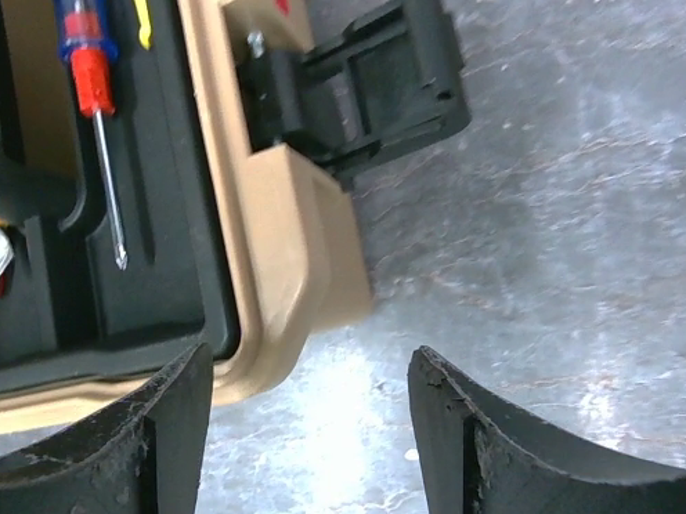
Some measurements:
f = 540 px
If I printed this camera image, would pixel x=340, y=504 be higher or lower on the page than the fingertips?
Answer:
Lower
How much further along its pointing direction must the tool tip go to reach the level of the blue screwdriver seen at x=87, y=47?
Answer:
0.142 m
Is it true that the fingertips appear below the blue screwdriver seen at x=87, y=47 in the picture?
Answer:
Yes
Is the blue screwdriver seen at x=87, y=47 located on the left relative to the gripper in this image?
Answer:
Yes
